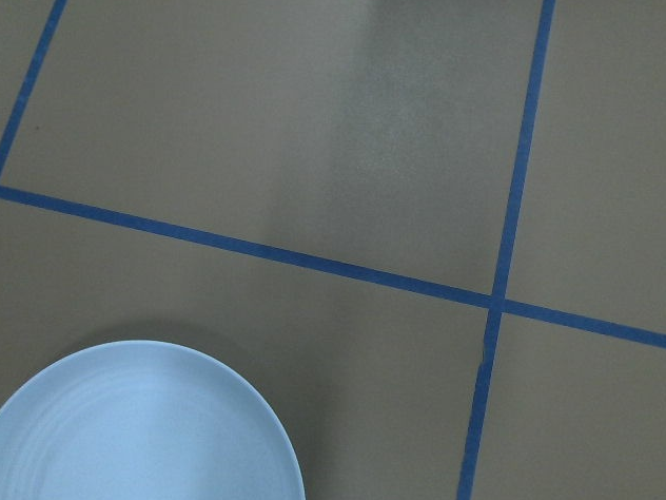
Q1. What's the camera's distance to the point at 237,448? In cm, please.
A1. 34.3

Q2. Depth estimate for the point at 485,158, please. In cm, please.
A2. 38.5

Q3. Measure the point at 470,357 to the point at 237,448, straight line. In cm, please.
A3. 17.9

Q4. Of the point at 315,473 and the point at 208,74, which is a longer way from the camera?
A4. point at 208,74

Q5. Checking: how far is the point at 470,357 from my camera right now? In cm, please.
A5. 35.8

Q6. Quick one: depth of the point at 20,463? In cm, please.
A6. 33.2

